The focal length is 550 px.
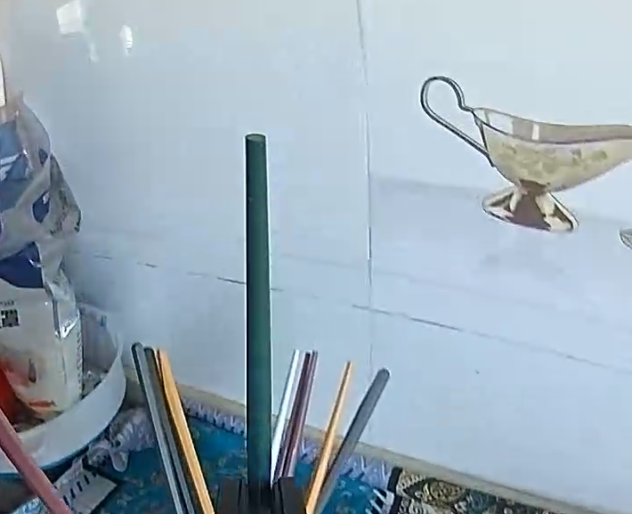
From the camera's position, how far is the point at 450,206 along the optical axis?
322 mm

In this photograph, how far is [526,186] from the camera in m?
0.295

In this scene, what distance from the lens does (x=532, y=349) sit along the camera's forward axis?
1.091ft

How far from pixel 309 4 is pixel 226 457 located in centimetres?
38.8

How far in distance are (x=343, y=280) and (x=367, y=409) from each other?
12.0cm

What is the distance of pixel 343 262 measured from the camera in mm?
374

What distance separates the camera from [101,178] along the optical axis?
17.30 inches

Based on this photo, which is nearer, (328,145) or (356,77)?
(356,77)

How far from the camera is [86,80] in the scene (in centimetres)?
39.9

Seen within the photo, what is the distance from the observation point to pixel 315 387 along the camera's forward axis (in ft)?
1.426

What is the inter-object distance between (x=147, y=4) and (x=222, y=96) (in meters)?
0.089

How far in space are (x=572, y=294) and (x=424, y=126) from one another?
0.429 feet

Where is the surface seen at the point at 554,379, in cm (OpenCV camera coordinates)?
(15.8, 7.4, 33.2)

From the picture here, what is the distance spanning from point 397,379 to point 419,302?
6.9 centimetres

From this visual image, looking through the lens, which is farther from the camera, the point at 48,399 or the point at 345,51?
the point at 48,399

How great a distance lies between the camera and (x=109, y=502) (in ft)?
1.414

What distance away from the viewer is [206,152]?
1.260 feet

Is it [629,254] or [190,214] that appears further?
[190,214]

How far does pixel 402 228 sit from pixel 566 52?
0.150 m

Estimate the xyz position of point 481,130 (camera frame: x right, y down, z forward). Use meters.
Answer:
(0.092, -0.073, 0.294)

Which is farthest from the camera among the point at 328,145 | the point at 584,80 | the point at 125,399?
the point at 125,399

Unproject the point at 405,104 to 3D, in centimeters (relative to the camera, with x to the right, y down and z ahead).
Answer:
(5.2, -8.8, 30.7)

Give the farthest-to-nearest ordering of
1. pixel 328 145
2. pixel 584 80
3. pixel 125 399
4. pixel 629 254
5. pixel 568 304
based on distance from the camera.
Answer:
pixel 125 399 > pixel 328 145 > pixel 568 304 > pixel 629 254 > pixel 584 80
